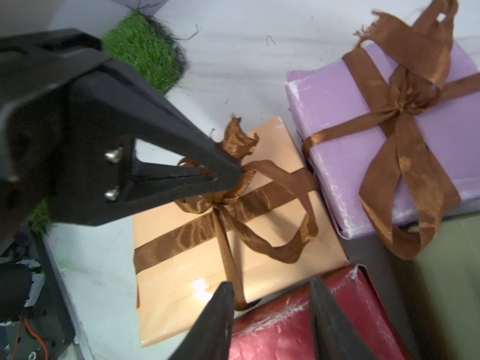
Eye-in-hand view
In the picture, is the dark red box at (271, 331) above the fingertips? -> No.
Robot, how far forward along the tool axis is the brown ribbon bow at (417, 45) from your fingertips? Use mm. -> Still 104mm.
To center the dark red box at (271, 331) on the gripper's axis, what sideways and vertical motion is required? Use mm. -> Move the gripper 1mm right and 51mm down.
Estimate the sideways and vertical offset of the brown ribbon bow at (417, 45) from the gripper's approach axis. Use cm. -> Shift 10.4cm right and 10.1cm up.
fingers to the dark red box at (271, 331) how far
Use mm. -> 52mm from the fingertips.
